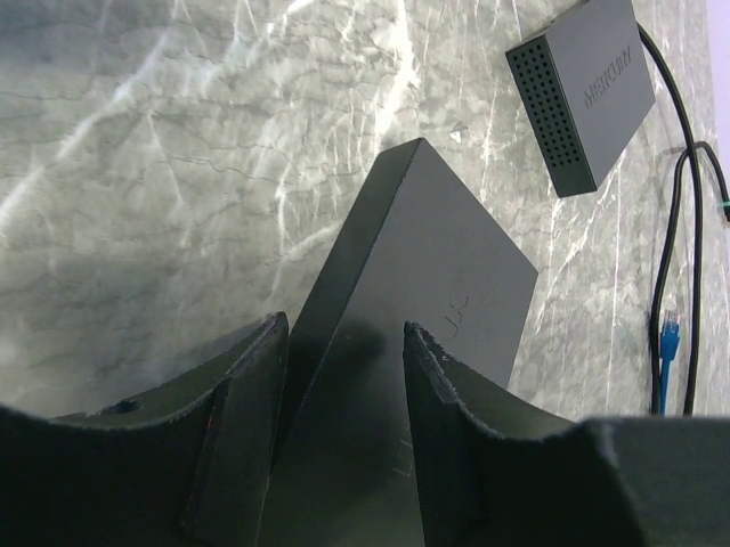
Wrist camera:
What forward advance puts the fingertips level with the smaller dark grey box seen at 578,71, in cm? 18.9cm
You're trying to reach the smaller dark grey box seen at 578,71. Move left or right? right
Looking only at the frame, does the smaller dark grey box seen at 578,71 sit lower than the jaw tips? no
